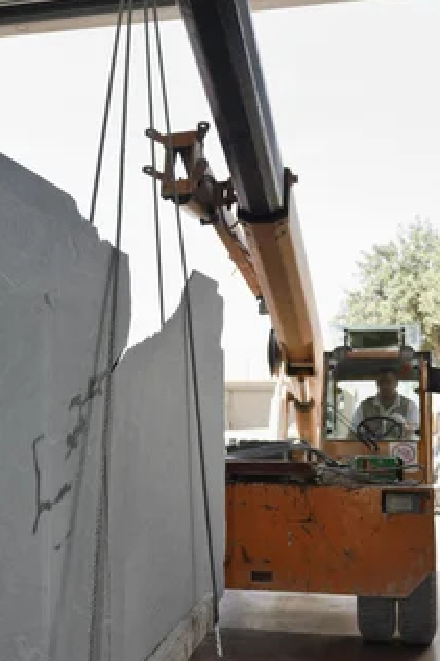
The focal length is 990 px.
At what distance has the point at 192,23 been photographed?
195 inches

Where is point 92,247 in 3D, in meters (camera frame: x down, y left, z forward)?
(-0.21, 0.32, 2.46)

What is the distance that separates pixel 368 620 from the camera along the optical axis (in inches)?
274

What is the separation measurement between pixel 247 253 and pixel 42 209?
19.5 ft

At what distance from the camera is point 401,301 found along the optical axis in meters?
28.7

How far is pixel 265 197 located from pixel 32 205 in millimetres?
4547

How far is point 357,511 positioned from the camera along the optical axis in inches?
260

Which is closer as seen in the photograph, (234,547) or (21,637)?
(21,637)

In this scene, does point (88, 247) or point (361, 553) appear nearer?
point (88, 247)

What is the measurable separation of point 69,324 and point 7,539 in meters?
0.57

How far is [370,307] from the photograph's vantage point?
97.8 ft

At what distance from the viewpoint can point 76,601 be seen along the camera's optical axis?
2367 mm

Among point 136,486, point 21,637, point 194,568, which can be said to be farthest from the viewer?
point 194,568

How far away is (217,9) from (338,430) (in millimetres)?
4865

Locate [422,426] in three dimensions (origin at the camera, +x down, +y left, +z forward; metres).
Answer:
(0.82, -1.72, 8.62)

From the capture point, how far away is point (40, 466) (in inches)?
82.2

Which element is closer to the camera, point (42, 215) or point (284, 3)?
point (42, 215)

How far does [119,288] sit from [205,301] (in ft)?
5.39

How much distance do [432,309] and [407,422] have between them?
19.2 m

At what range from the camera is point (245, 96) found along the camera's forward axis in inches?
214

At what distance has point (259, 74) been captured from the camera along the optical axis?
5.66 m

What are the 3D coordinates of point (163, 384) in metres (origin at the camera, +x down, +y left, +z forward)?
(0.18, 0.19, 3.36)

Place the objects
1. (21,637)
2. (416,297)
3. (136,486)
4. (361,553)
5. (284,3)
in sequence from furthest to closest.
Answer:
1. (416,297)
2. (284,3)
3. (361,553)
4. (136,486)
5. (21,637)
